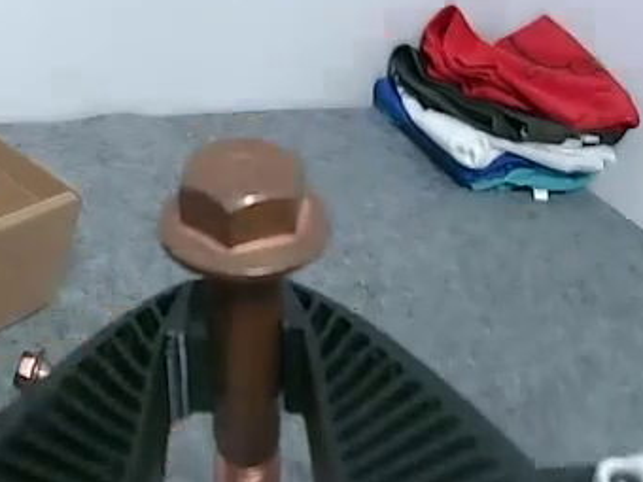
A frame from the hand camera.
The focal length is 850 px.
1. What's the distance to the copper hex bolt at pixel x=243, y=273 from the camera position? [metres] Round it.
roughly 0.11 metres
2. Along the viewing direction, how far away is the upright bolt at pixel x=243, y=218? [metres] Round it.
roughly 0.10 metres
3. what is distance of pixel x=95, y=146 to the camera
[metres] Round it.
roughly 0.57 metres
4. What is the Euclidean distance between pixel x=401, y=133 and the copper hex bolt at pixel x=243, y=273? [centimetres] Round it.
roughly 65 centimetres
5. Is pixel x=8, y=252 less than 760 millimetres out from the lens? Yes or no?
yes
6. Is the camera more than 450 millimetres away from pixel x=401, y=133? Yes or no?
yes
